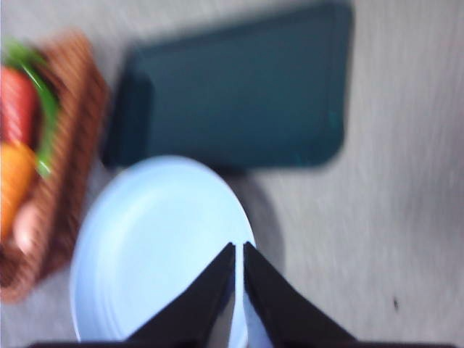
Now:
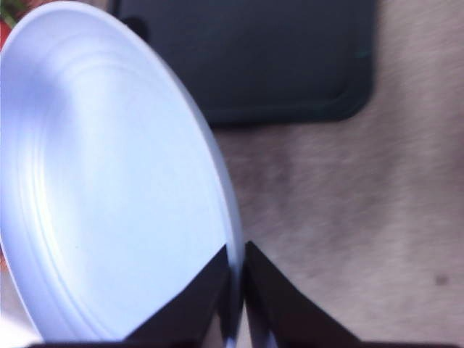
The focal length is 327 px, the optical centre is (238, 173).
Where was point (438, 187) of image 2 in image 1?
[391, 225]
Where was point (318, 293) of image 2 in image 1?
hidden
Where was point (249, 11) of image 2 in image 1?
[245, 79]
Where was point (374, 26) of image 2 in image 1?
[342, 98]
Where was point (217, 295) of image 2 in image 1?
on the gripper
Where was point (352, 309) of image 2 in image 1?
hidden
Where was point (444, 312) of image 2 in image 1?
[398, 329]
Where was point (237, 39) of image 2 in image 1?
[234, 99]
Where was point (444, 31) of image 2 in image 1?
[395, 105]
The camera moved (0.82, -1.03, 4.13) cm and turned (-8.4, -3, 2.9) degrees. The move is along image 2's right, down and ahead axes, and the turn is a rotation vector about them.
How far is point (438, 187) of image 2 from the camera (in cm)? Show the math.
Same point in image 1: (391, 225)
Lens distortion: small
Corrected for the turn = (391, 225) rotated by (8.4, 3, -2.9) degrees = (412, 169)
Parallax in x = 412 - 438 = -26 px
Pixels from centre = 412 - 238 = 174 px
Depth = (focal length * move right - pixels from centre * move ahead) / parallax = (327 * 0.82 - 174 * 4.13) / (-26) = (268.14 - 718.62) / (-26) = -450.48 / (-26) = 17.3 cm
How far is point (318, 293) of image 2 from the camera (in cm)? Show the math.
Same point in image 1: hidden, so can't triangulate
Depth: about 20.4 cm
